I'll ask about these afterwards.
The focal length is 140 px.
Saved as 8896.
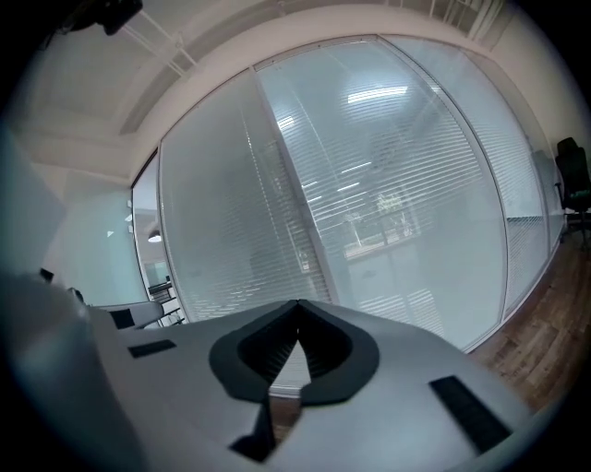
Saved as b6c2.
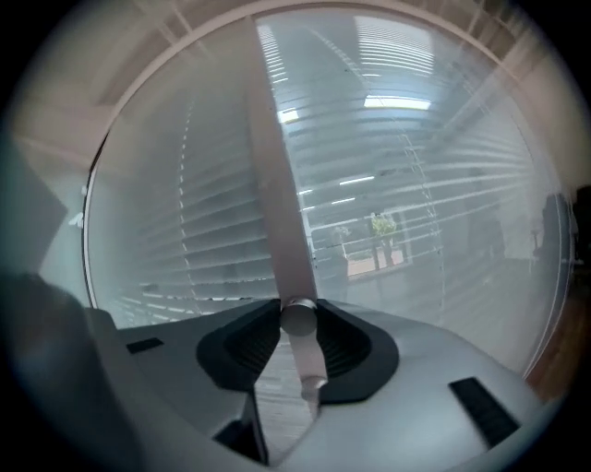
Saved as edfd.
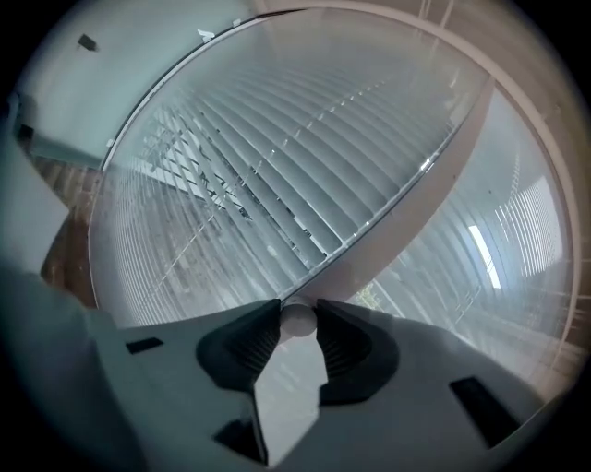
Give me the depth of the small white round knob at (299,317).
around 4.0 inches
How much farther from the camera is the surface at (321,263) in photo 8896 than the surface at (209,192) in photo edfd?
17.1 inches
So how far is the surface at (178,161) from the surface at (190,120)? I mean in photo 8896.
around 15.7 inches
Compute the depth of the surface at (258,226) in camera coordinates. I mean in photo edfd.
around 6.6 inches
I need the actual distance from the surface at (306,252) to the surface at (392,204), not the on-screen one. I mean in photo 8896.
around 17.8 inches
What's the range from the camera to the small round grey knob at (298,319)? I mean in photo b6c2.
around 3.9 inches
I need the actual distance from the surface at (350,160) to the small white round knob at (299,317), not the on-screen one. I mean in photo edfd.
around 6.9 inches
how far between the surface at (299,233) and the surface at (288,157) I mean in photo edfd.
around 3.9 inches
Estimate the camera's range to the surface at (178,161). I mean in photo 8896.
around 33.6 inches
